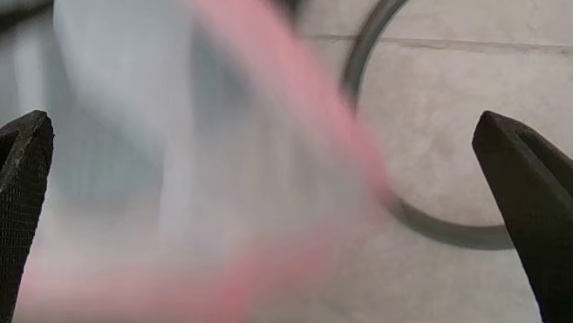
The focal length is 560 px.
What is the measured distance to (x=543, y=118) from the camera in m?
0.48

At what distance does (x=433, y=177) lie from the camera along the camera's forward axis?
49.2cm

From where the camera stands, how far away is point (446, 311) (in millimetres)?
533

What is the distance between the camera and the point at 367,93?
46.7 centimetres

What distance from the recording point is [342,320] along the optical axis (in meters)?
0.53

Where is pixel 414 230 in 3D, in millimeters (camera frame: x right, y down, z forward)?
(107, 59, 497)

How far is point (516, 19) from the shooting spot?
1.487 ft

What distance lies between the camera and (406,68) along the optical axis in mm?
462

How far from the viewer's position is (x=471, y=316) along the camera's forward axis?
1.756 feet

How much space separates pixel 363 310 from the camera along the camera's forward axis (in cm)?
53.0
